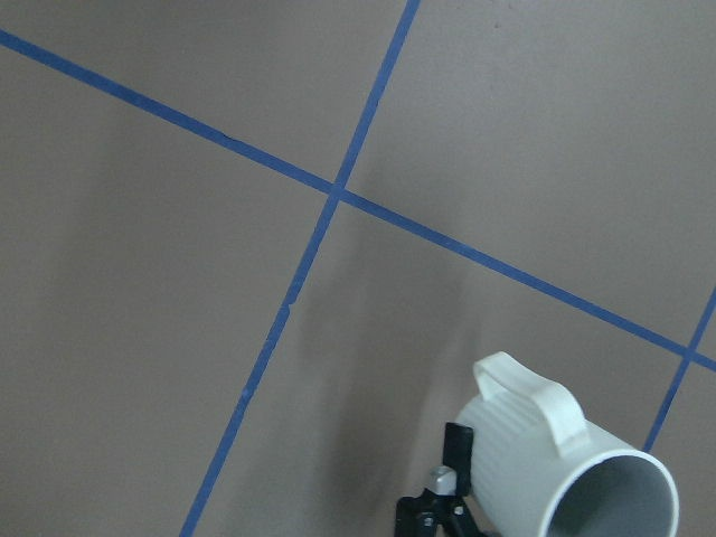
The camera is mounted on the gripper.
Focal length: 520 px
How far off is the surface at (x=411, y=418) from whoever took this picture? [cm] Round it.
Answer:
47 centimeters
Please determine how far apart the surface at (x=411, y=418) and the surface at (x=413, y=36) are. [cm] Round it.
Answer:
33 centimeters
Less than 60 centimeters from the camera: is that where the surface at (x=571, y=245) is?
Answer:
yes
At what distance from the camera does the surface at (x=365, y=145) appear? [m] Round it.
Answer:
0.43 meters
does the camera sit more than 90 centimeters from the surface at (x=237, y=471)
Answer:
no
